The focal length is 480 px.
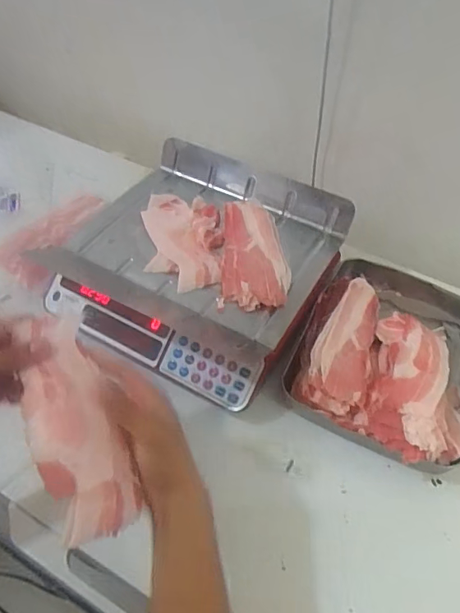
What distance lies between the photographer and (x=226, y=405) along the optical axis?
625 millimetres

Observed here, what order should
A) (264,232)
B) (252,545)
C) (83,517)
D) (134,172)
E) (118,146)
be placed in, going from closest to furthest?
(83,517) → (252,545) → (264,232) → (134,172) → (118,146)

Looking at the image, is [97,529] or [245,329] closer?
[97,529]

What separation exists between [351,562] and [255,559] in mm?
109

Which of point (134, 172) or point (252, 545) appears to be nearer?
point (252, 545)

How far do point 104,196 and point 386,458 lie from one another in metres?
0.696

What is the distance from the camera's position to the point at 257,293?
642mm

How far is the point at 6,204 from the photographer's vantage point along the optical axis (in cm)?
90.5

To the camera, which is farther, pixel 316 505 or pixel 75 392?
pixel 316 505

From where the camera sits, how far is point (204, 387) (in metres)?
0.633

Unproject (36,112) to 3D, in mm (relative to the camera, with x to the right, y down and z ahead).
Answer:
(-438, -440, 1087)

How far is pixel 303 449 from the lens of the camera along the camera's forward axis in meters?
0.627

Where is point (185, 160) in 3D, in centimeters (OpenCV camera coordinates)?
(-7.7, -25.2, 83.0)

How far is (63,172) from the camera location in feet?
3.263

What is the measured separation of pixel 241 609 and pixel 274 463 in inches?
6.59

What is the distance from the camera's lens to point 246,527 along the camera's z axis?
56.0cm

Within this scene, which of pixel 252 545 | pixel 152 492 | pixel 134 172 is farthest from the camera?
pixel 134 172

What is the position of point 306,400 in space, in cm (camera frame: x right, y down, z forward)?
(10.2, 12.5, 63.6)

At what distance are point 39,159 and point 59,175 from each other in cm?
6.8

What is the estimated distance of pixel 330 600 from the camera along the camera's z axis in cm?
51.3

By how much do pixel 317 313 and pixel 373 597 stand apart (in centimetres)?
36.1

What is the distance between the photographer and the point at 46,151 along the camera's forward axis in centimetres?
103.3

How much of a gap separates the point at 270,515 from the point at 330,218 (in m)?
0.429
